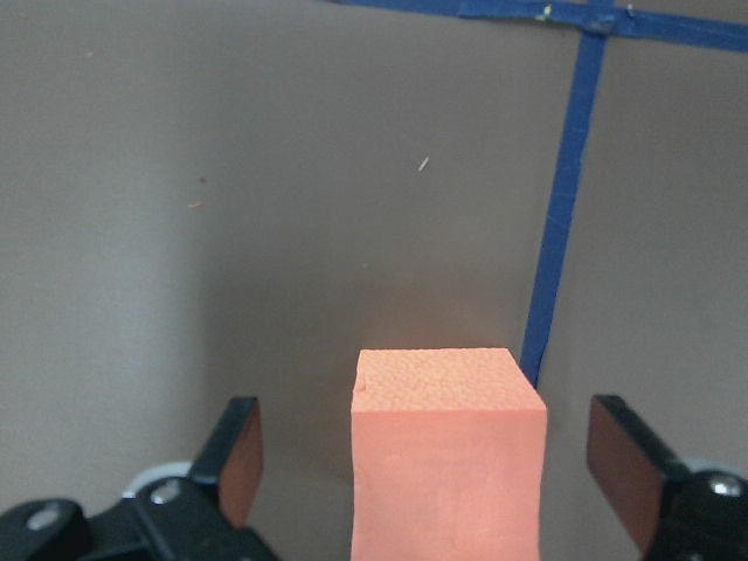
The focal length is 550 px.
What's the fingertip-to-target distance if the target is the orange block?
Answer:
Approx. 0.3 inches.
